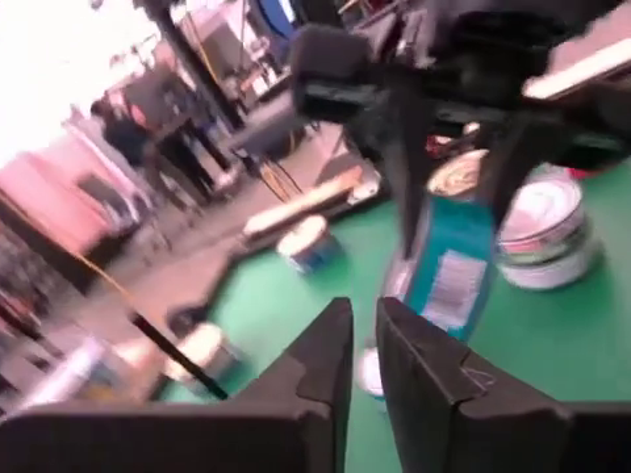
The range from the camera to the surface at (29,138) is 4.0 meters.
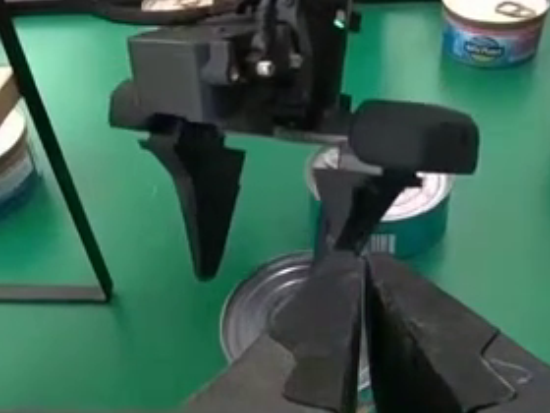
The range from the camera to the surface at (38,305) is 0.4 meters.
